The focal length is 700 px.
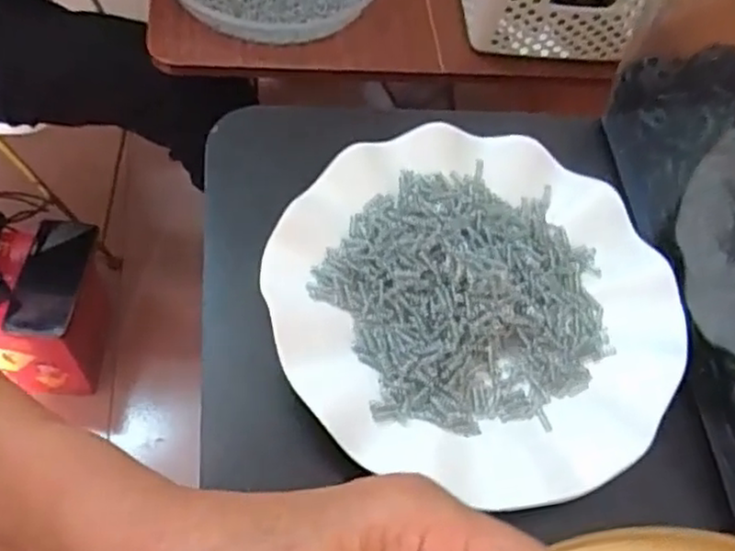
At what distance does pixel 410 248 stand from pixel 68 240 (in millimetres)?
905

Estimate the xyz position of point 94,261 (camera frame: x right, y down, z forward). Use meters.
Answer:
(-0.436, -0.023, 1.135)

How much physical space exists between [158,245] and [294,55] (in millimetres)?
637

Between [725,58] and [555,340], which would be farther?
[725,58]

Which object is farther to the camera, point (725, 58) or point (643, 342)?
point (725, 58)

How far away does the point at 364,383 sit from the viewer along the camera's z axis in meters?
0.29

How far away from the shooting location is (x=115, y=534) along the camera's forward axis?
20.2 centimetres

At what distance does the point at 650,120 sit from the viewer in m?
0.35

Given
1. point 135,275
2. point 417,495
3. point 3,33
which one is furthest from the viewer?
point 135,275

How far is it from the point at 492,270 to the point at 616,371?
75 millimetres

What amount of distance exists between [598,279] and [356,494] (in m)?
0.19

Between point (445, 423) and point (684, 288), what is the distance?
0.14m

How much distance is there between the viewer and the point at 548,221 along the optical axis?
1.142 ft

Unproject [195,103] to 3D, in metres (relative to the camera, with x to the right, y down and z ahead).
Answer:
(-0.195, -0.196, 0.803)

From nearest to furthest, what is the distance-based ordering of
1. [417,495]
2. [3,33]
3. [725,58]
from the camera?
[417,495] → [725,58] → [3,33]

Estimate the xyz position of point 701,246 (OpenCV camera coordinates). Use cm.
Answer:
(16.1, -1.4, 33.0)

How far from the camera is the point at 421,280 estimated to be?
0.31 metres

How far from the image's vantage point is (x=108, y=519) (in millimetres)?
206

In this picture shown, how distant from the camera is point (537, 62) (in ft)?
2.40

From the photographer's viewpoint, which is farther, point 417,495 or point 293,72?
point 293,72

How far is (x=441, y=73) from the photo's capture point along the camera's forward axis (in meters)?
0.72

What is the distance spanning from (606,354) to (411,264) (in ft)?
0.33

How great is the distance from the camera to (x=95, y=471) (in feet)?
0.73
